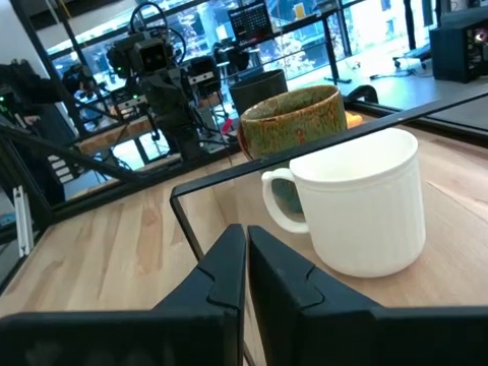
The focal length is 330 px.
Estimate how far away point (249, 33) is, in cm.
384.7
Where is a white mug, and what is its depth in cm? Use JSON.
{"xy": [357, 182], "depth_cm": 19.9}
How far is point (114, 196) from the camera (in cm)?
73.9
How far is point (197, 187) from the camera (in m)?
0.15
